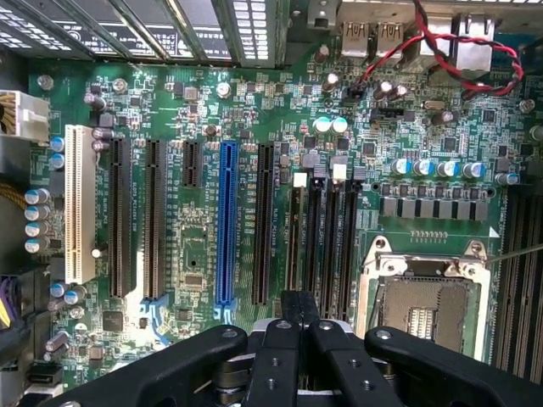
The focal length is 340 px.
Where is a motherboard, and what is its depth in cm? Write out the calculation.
Position in the image: (212, 190)
Opposite edges: (35, 223), (506, 193)
Apparent span = √((506 − 35)² + (223 − 193)²) = 472 px
Physical span ≈ 27.1 cm
Depth = focal length × physical span ÷ apparent span = 340 × 27.1 ÷ 472 = 19.5 cm
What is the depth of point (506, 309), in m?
0.19
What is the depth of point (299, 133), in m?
0.19
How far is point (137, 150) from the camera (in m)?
0.19
